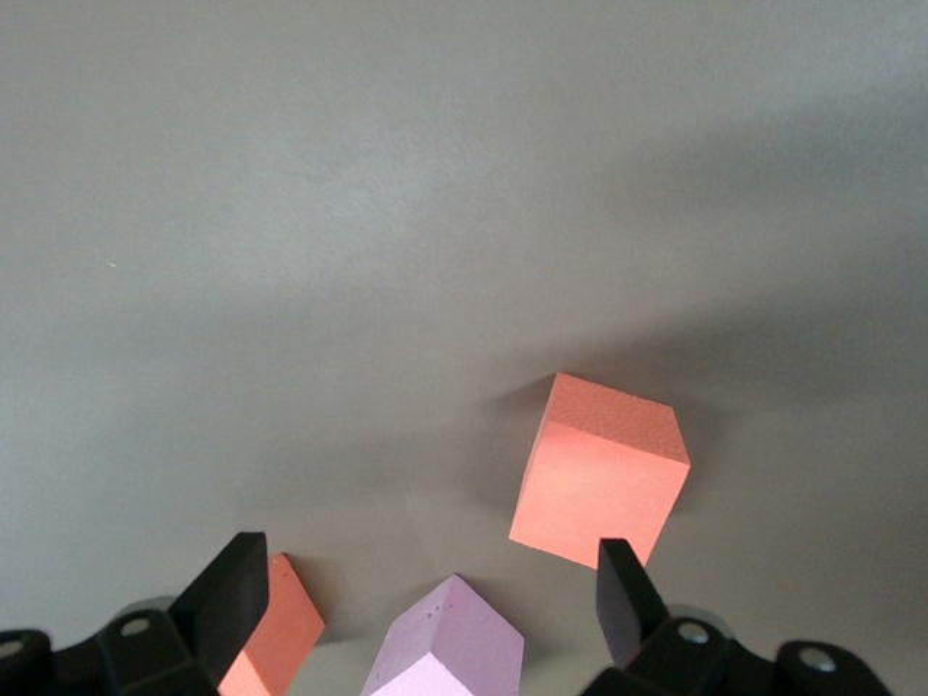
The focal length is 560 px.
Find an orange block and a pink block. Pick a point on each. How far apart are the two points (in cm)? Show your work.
Orange block: pixel (606, 470), depth: about 23.1 cm
Pink block: pixel (450, 645), depth: about 28.9 cm
Difference in the image plane: about 12.3 cm
Depth difference = 28.9 - 23.1 = 5.8 cm
Total distance = sqrt(difference in the image plane^2 + depth difference^2) = sqrt(12.3^2 + 5.8^2) = 13.6 cm
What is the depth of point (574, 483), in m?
0.235
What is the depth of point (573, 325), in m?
0.277
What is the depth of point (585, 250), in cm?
26.6
